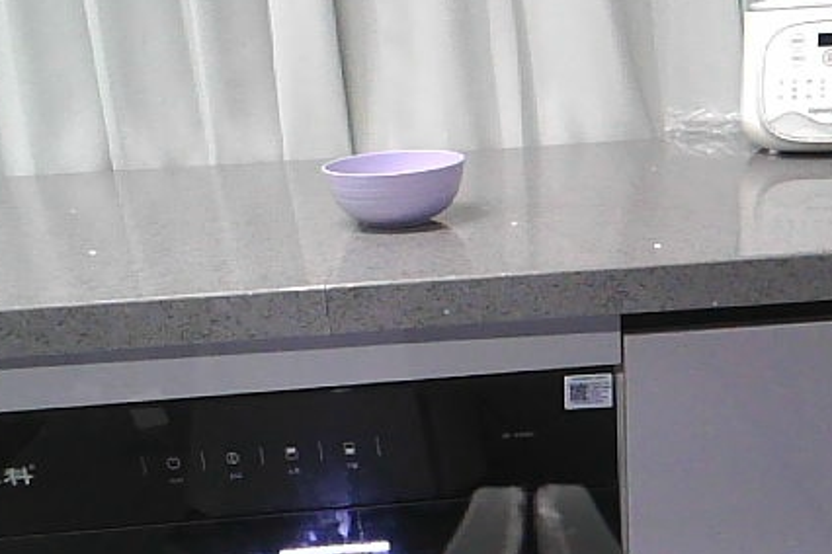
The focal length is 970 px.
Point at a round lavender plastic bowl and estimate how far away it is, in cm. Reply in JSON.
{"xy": [401, 186], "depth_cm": 85.6}
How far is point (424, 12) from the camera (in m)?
1.300
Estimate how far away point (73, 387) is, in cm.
76.2
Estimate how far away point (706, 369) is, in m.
0.786
